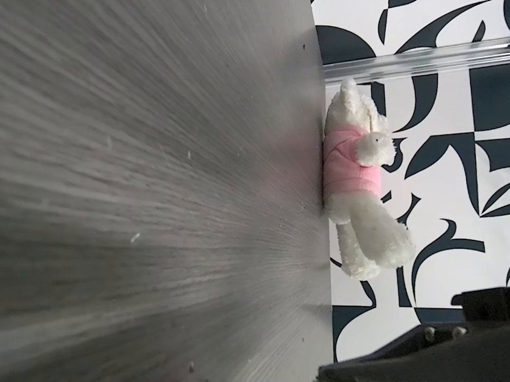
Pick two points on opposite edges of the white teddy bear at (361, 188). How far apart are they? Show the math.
Physical span ≈ 28.6 cm
Edge pixels: (340, 87), (379, 272)
Span in the image = √((379 − 340)² + (272 − 87)²) = 189 px
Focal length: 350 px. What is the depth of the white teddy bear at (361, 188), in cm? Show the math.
Depth = focal length × physical span ÷ span in the image = 350 × 28.6 ÷ 189 = 53.0 cm
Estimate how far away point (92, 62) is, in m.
0.08
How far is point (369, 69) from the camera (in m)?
0.72
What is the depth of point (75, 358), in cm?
7.4
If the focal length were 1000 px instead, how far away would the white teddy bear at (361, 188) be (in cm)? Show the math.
Depth = focal length × physical span ÷ span in the image = 1000 × 28.6 ÷ 189 = 151.3 cm
